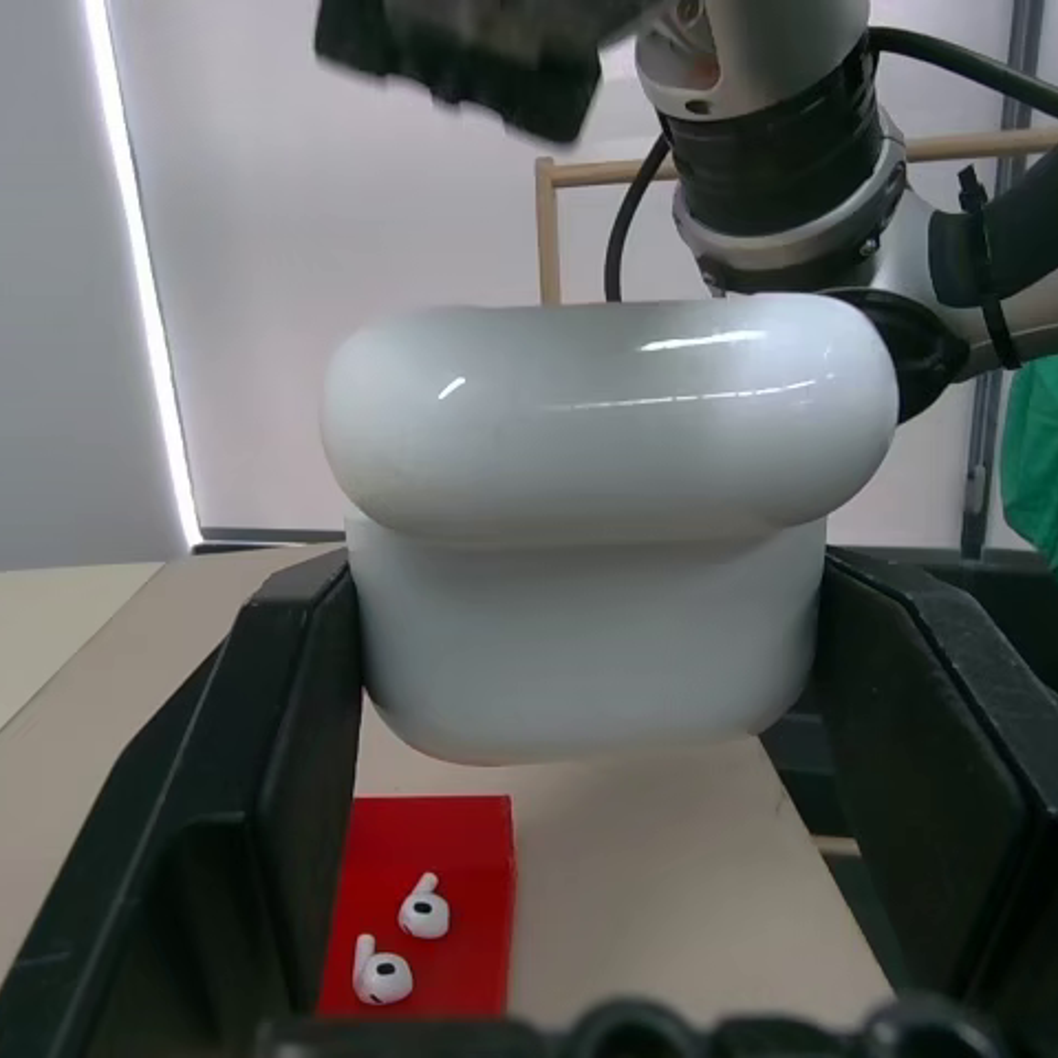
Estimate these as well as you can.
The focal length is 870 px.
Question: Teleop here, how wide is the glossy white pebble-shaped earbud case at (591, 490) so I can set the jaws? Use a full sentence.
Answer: The estimated width of the glossy white pebble-shaped earbud case at (591, 490) is 4.6 centimetres.

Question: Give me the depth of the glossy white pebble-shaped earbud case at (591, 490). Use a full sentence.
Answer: By my estimate, the glossy white pebble-shaped earbud case at (591, 490) is 7.4 centimetres from the camera.

